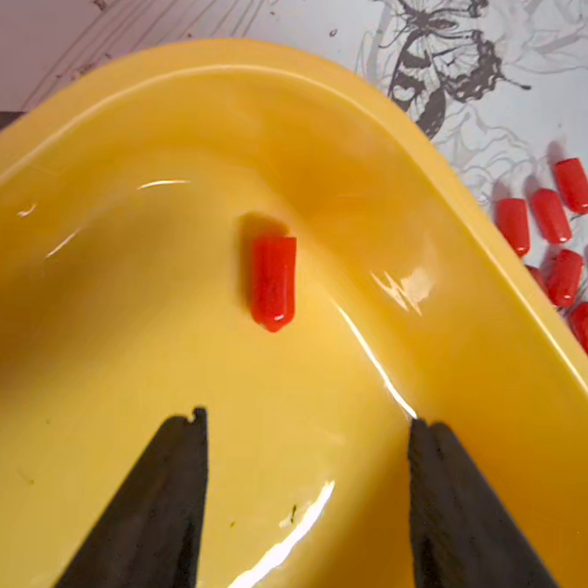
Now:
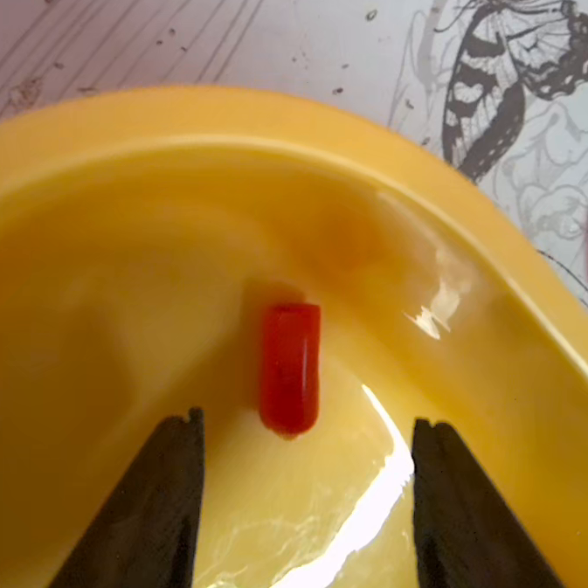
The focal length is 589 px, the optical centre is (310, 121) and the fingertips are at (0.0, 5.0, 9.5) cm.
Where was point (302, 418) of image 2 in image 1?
[282, 315]
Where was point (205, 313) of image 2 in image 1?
[210, 238]
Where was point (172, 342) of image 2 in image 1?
[189, 253]
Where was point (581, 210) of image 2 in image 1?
[487, 186]
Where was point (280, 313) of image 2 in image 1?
[267, 239]
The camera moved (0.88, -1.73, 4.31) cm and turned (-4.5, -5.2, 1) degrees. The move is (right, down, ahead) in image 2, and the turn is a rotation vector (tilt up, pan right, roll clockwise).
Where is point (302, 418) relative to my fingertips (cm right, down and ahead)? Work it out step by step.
Same point in image 1: (282, 315)
Lens distortion: small
Without the rotation = (282, 315) rotated by (4.5, 5.2, -1) degrees = (338, 265)
Shift in y = 265 − 418 = -153 px
Pixels from centre = 265 − 121 = 144 px
Depth = (focal length × move down − pixels from centre × move ahead) ÷ shift = (589 × (-1.73) − 144 × 4.31) ÷ (-153) = (-1018.97 − 620.64) ÷ (-153) = -1639.61 ÷ (-153) = 10.7 cm
Right of the camera ≈ -0.1 cm
Down from the camera ≈ 5.1 cm
From the fingertips = (right, down, depth) − fingertips = (-0.1, 5.1, 10.7) − (0.0, 5.0, 9.5) = (-0.1, 0.1, 1.2) cm
Between the fingers? maybe
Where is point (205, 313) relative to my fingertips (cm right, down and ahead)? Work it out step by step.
Same point in image 1: (210, 238)
Lens distortion: small
Without the rotation = (210, 238) rotated by (4.5, 5.2, -1) degrees = (267, 191)
Shift in y = 191 − 313 = -122 px
Pixels from centre = 191 − 121 = 70 px
Depth = (focal length × move down − pixels from centre × move ahead) ÷ shift = (589 × (-1.73) − 70 × 4.31) ÷ (-122) = (-1018.97 − 301.7) ÷ (-122) = -1320.67 ÷ (-122) = 10.8 cm
Right of the camera ≈ -1.9 cm
Down from the camera ≈ 3.3 cm
From the fingertips = (right, down, depth) − fingertips = (-1.9, 3.3, 10.8) − (0.0, 5.0, 9.5) = (-1.9, -1.7, 1.3) cm
Between the fingers? no
